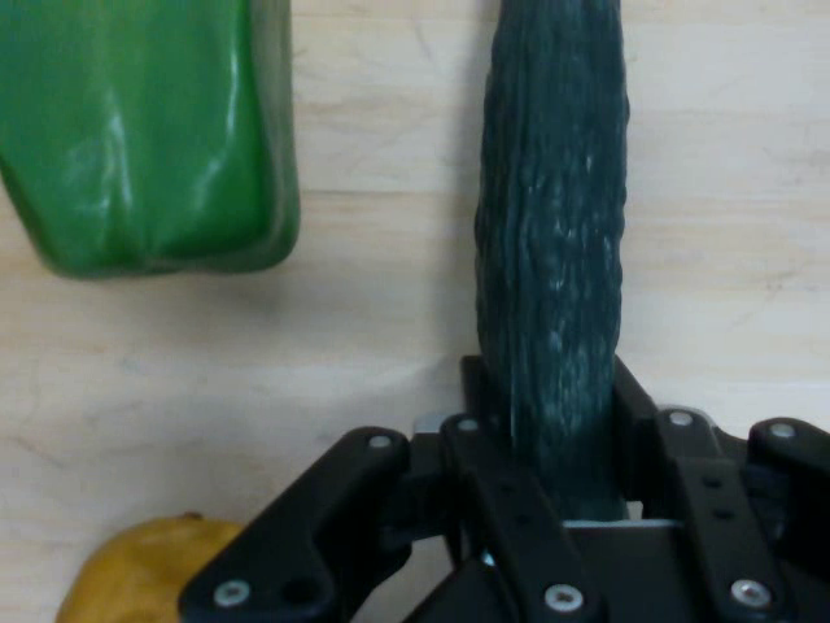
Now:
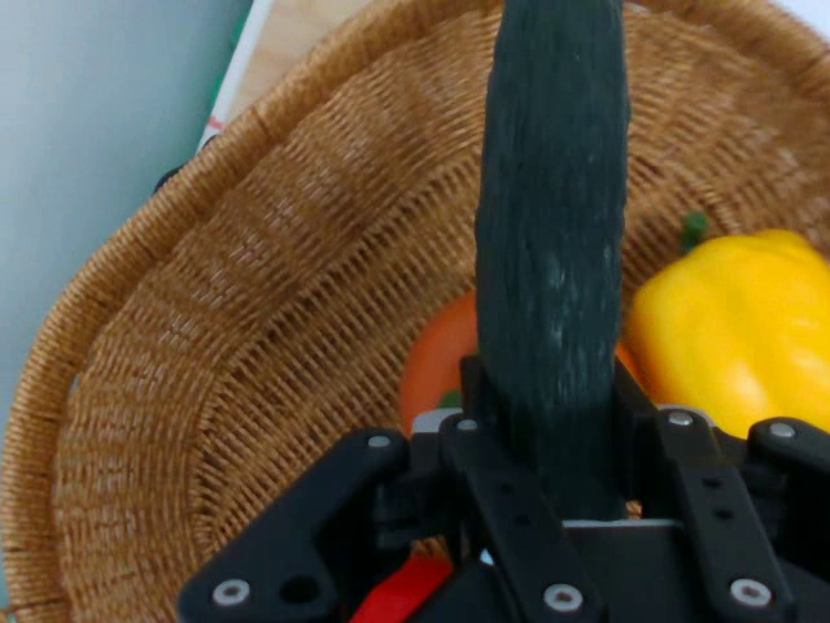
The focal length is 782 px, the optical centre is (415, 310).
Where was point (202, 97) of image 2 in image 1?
out of view
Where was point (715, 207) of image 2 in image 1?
out of view
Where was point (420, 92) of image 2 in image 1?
out of view
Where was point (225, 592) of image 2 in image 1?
on the gripper
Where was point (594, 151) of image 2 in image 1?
moved
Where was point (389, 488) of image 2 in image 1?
moved
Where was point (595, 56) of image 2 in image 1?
moved
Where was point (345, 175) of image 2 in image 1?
out of view
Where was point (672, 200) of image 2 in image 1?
out of view
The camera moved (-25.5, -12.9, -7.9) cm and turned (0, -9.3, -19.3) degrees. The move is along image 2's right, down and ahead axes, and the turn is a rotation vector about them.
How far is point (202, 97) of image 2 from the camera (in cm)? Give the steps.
Same point in image 1: out of view, so can't triangulate
Estimated depth ≈ 44.8 cm
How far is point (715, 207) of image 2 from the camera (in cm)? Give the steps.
Same point in image 1: out of view, so can't triangulate
Estimated depth ≈ 32.5 cm
